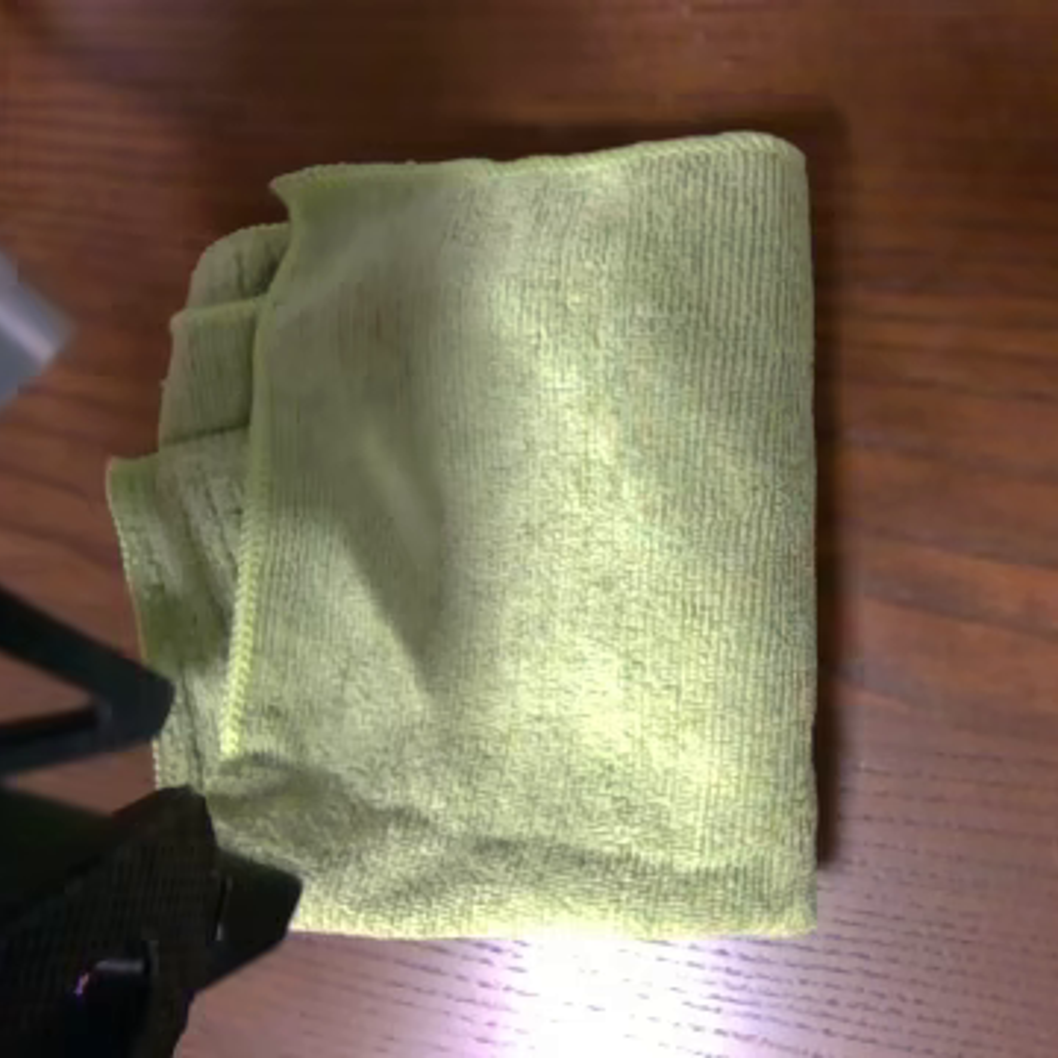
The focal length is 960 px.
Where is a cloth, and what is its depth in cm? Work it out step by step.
Position in the image: (462, 512)
Edge pixels: (456, 164), (469, 934)
Span in pixels = √((469 - 456)² + (934 - 164)²) = 770 px
Real span ≈ 16.6 cm
Depth = focal length · real span / span in pixels = 960 · 16.6 / 770 = 20.7 cm
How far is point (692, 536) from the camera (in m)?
0.190
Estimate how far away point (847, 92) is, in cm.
20.6
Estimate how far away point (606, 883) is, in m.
0.197
